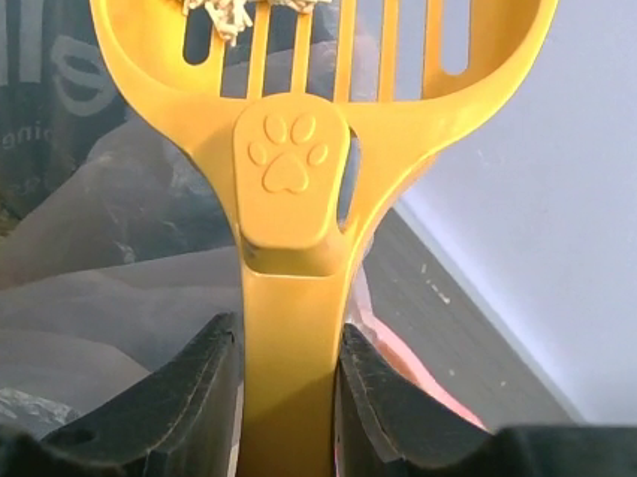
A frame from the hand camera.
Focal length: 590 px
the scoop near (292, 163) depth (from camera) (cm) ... 10
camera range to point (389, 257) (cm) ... 62
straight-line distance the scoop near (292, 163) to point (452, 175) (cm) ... 56
